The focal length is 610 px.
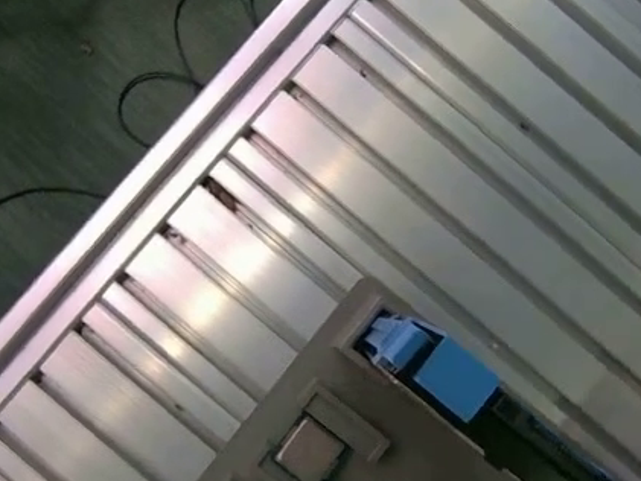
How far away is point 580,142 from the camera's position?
1.283 ft

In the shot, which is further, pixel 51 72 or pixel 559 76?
pixel 51 72

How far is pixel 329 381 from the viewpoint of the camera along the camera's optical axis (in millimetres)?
363

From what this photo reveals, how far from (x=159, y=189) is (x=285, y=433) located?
17.2 centimetres

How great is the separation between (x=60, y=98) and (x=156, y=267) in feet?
3.34

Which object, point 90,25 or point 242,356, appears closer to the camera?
point 242,356

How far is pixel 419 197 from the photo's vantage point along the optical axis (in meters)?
0.39

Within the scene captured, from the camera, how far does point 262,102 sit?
1.287 ft

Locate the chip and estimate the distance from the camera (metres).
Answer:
(309, 451), 0.351 metres

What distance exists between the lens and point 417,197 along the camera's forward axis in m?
0.39

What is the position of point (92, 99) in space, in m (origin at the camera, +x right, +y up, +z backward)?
(-0.463, 0.285, -1.254)

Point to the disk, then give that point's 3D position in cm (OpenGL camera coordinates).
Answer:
[521,442], at (7.5, -7.5, -21.8)

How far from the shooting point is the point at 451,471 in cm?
35.9

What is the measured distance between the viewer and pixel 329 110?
0.39 metres

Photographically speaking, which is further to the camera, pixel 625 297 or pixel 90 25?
pixel 90 25

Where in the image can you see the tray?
(452,480)

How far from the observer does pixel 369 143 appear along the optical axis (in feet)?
1.28

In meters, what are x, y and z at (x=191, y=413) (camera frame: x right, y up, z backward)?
(-0.080, -0.108, -0.371)

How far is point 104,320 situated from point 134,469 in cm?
9.4

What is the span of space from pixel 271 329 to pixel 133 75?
1.03 metres
